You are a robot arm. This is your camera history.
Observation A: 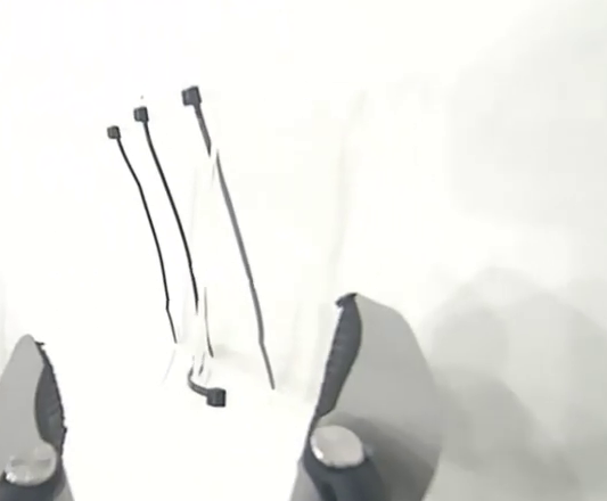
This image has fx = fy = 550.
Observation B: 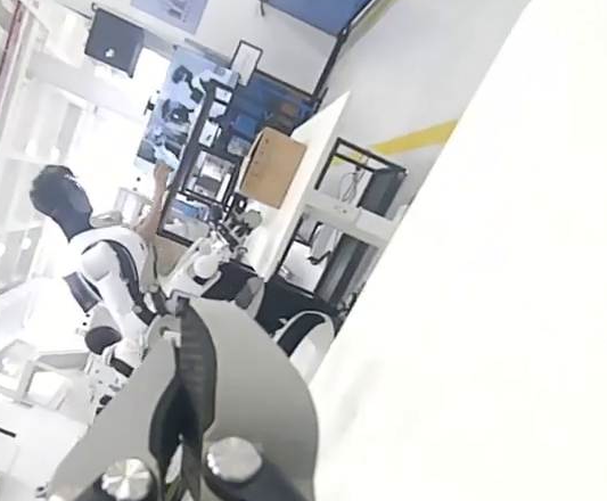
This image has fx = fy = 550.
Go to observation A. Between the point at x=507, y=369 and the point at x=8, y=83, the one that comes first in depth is the point at x=507, y=369.
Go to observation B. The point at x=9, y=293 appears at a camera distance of 5406 mm.
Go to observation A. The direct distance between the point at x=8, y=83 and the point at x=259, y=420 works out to 520 mm.
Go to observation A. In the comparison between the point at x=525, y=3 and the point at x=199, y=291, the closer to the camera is the point at x=525, y=3.
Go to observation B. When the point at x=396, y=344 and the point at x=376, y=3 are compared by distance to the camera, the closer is the point at x=396, y=344.
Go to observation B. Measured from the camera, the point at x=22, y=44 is 5052 mm away.
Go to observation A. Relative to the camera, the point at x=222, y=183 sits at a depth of 221 mm.
